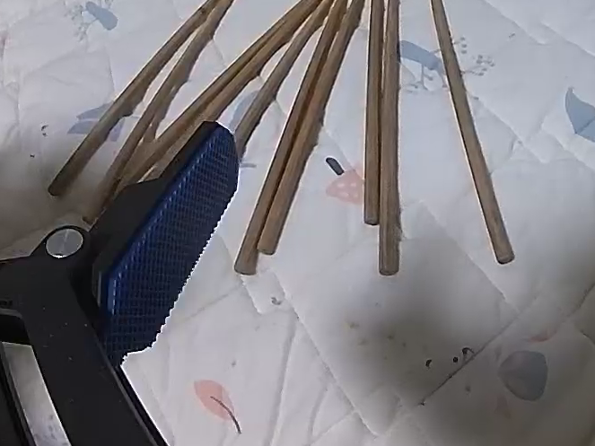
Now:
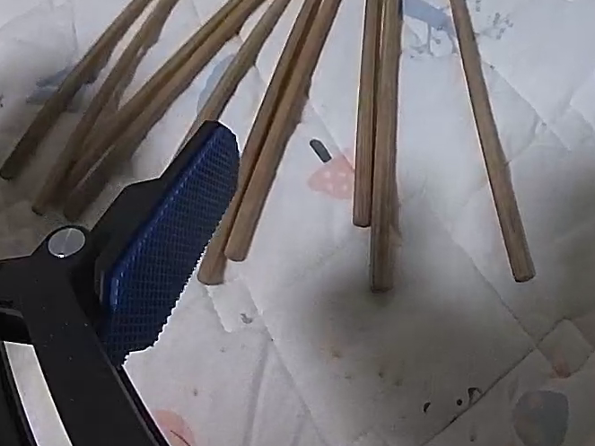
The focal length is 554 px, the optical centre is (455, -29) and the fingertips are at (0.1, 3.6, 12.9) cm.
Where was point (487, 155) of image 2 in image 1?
[473, 167]
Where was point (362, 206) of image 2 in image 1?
[371, 209]
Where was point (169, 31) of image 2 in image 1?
[197, 73]
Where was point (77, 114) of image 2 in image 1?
[119, 142]
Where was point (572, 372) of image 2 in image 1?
[548, 337]
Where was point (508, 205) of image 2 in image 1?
[491, 205]
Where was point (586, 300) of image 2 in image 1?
[558, 279]
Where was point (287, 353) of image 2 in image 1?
[311, 327]
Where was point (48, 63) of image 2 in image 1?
[87, 99]
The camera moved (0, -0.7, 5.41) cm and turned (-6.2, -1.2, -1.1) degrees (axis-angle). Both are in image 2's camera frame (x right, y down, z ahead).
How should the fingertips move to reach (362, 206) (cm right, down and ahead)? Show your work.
Match in image 1: (371, 209)
Lens distortion: significant, but it mostly cancels in the depth
With the camera's turn undone = (371, 209) rotated by (6.2, 1.2, 1.1) degrees = (382, 139)
Parallax in y = 139 - 206 = -67 px
Pixels from centre = 139 - (-29) = 168 px
Depth = (focal length · move down - pixels from centre · move ahead) / parallax = (554 · (-0.7) - 168 · 5.41) / (-67) = (-387.8 - 908.88) / (-67) = -1296.68 / (-67) = 19.4 cm
Right of the camera ≈ -3.5 cm
Down from the camera ≈ 8.9 cm
Offset = (right, down, depth) - fingertips = (-3.5, 8.9, 19.4) - (0.1, 3.6, 12.9) = (-3.6, 5.3, 6.5) cm
Is that point where the fingertips would close? no
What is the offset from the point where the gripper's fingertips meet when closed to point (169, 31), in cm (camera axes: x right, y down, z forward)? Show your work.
Match in image 1: (197, 73)
Lens distortion: too large to triangulate
Estimated depth ≈ 27.3 cm
Right of the camera ≈ -15.7 cm
Down from the camera ≈ 3.3 cm
Offset = (right, down, depth) - fingertips = (-15.7, 3.3, 27.3) - (0.1, 3.6, 12.9) = (-15.8, -0.3, 14.4) cm
Is that point where the fingertips would close? no
